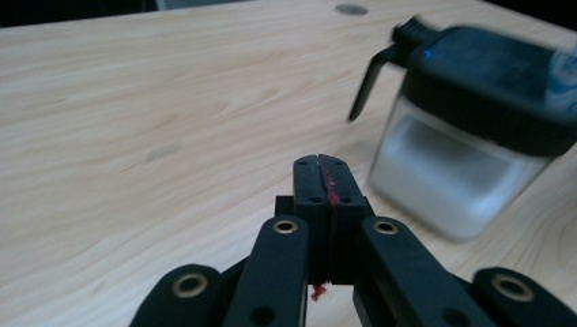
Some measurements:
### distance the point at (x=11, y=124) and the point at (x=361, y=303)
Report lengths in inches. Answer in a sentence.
A straight line from the point at (x=11, y=124) to the point at (x=361, y=303) would be 10.7 inches long.

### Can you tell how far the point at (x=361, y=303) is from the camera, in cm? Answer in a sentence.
The camera sees the point at (x=361, y=303) at a depth of 7.2 centimetres.

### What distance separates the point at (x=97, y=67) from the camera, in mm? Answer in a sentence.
In this image, the depth of the point at (x=97, y=67) is roughly 278 millimetres.

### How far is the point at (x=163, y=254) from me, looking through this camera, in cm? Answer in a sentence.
Measured from the camera, the point at (x=163, y=254) is 15.2 centimetres away.

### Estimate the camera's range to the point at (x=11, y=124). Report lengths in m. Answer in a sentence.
Looking through the camera, the point at (x=11, y=124) is about 0.215 metres away.

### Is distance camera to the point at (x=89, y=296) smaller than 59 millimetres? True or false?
False.

